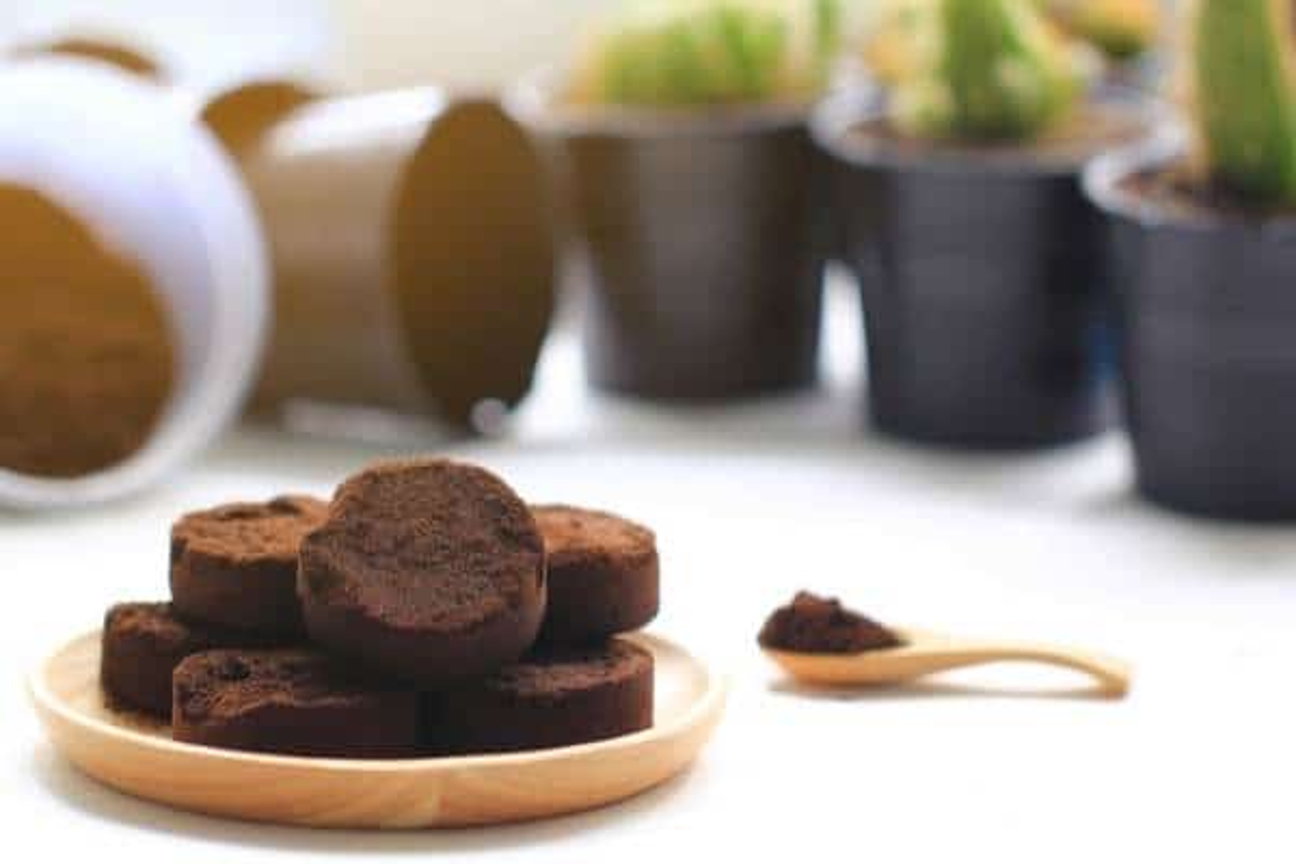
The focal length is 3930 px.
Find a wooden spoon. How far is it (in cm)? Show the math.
Position in the image: (942, 657)
Edges: (765, 653), (1128, 666)
Size in pixels = sqrt((1128 - 765)^2 + (666 - 653)^2) = 363 px
Actual size: about 8.8 cm
Distance from the camera = focal length * actual size / size in pixels = 3930 * 8.8 / 363 = 95.3 cm
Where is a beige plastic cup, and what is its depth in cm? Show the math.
Position in the image: (402, 253)
Edges: (363, 98), (450, 426)
Size in pixels = sqrt((450 - 363)^2 + (426 - 98)^2) = 339 px
Actual size: about 10.5 cm
Distance from the camera = focal length * actual size / size in pixels = 3930 * 10.5 / 339 = 121.7 cm
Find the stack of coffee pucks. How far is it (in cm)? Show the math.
Position in the image: (396, 621)
Edges: (106, 638), (655, 608)
Size in pixels = sqrt((655 - 106)^2 + (638 - 608)^2) = 550 px
Actual size: about 12.0 cm
Distance from the camera = focal length * actual size / size in pixels = 3930 * 12.0 / 550 = 85.7 cm
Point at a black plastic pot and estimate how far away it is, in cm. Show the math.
Position in the image: (970, 288)
Edges: (867, 98), (1057, 443)
Size in pixels = sqrt((1057 - 867)^2 + (443 - 98)^2) = 394 px
Actual size: about 12.1 cm
Distance from the camera = focal length * actual size / size in pixels = 3930 * 12.1 / 394 = 120.7 cm
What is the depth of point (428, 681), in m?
0.846
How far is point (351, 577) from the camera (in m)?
0.846
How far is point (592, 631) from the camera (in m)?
0.883
